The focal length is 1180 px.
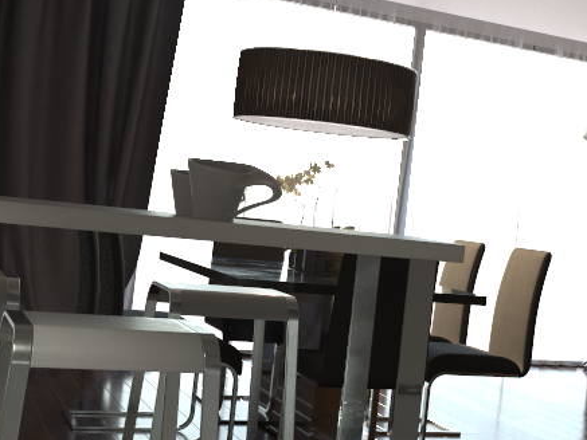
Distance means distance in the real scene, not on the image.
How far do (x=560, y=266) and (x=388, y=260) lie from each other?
5120mm

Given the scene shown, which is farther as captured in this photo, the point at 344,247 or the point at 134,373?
the point at 134,373

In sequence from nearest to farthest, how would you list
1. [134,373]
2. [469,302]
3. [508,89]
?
[134,373] < [469,302] < [508,89]

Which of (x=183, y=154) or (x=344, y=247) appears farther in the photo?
(x=183, y=154)

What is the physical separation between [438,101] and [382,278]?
14.7 ft

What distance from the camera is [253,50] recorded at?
5.22m

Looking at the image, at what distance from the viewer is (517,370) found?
203 inches

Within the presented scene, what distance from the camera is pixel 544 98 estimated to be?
9073mm

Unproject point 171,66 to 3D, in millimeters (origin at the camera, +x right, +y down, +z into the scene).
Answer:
(-753, -976, 7747)

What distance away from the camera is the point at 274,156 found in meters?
8.19

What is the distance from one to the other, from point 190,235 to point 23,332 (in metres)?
0.46

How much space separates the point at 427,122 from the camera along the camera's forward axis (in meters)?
8.59

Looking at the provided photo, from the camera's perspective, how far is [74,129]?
755 cm

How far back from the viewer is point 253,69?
17.1 ft

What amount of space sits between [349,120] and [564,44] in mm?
4570

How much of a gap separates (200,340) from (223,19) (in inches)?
240

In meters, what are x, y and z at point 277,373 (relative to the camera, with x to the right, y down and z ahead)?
(-0.07, 0.71, 5.56)

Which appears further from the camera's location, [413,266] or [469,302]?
[469,302]

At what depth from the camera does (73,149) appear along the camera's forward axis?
7560 millimetres

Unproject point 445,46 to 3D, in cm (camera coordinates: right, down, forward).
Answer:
(111, -129, 867)

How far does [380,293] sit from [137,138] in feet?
12.2

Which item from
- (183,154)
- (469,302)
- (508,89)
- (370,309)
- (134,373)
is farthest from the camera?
(508,89)

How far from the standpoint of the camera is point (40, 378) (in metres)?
6.66
